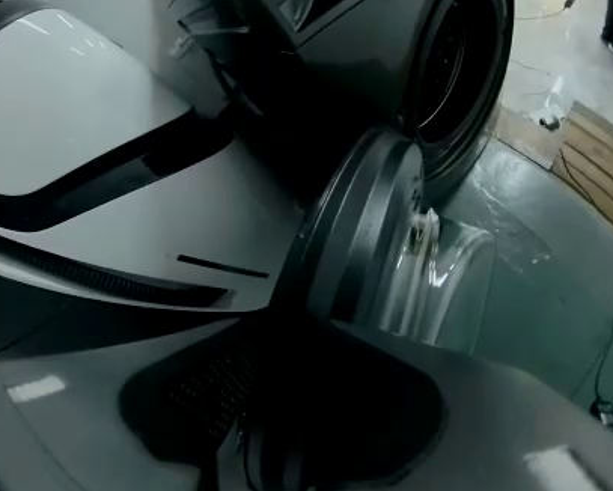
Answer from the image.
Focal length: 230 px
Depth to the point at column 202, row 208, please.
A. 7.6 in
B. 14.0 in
B.
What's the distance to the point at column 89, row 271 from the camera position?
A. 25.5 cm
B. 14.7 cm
A.
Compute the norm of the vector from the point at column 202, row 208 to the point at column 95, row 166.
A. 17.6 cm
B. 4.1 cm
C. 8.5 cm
A.
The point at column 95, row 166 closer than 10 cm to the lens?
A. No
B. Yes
A.
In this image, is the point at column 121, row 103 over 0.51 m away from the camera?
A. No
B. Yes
A.
